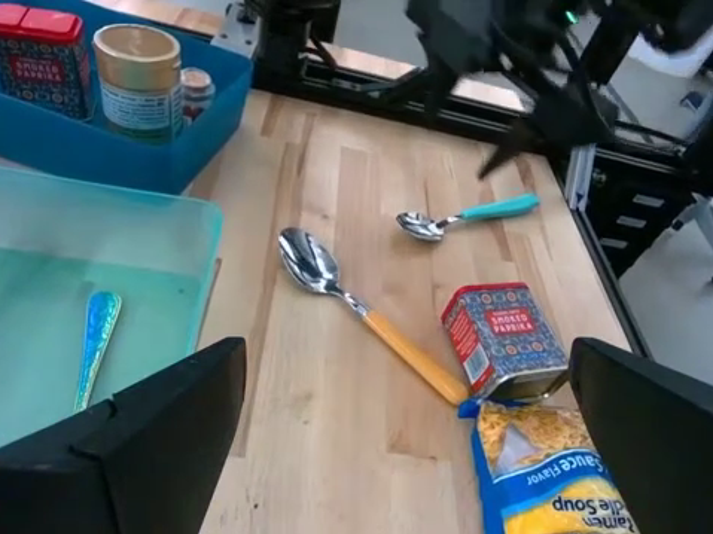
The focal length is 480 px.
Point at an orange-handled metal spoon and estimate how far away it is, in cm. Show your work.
Pixel: (310, 262)
Endpoints: (280, 235), (452, 403)
Span in pixels = √((452 − 280)² + (403 − 235)²) = 240 px
True span ≈ 18.2 cm
Distance from the camera = focal length × true span / span in pixels = 480 × 18.2 / 240 = 36.4 cm
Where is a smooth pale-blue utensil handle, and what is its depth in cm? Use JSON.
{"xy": [515, 207], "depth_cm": 51.8}
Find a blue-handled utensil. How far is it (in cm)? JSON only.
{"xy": [419, 225], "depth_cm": 44.9}
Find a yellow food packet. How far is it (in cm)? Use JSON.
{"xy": [548, 490], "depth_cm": 28.0}
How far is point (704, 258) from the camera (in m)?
2.12
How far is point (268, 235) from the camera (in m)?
0.41
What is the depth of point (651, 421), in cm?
8.1
